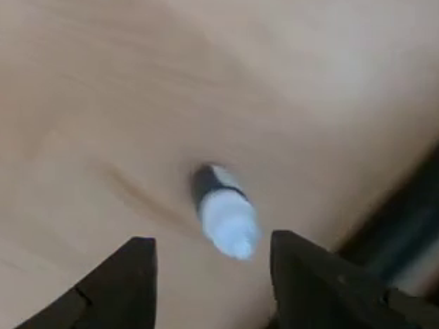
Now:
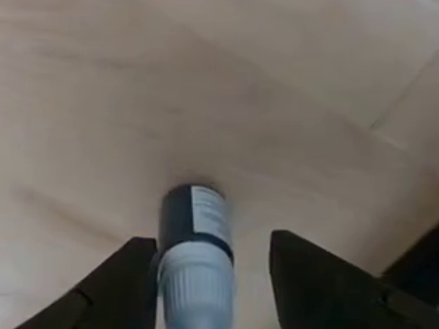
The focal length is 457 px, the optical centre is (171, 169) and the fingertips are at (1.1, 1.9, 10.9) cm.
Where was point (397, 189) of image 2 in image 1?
[345, 175]
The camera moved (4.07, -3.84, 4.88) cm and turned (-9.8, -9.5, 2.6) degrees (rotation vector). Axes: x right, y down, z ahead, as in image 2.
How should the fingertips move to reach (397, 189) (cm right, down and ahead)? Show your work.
Match in image 1: (345, 175)
Lens distortion: small
Corrected for the turn = (345, 175) rotated by (9.8, 9.5, -2.6) degrees = (440, 83)
Disparity in y = 83 - 189 = -106 px
Pixels from centre = 83 - 169 = -86 px
Depth = (focal length * move down - pixels from centre * move ahead) / disparity = (457 * (-3.84) - (-86) * 4.88) / (-106) = (-1754.88 - (-419.68)) / (-106) = -1335.2 / (-106) = 12.6 cm
Right of the camera = (x - centre x) * depth / focal length = (397 - 171) * 12.6 / 457 = 6.2 cm
Down from the camera = (y - centre y) * depth / focal length = (189 - 169) * 12.6 / 457 = 0.6 cm
Offset = (right, down, depth) - fingertips = (6.2, 0.6, 12.6) - (1.1, 1.9, 10.9) = (5.1, -1.3, 1.7) cm
Would closing now pinch that exact spot? no
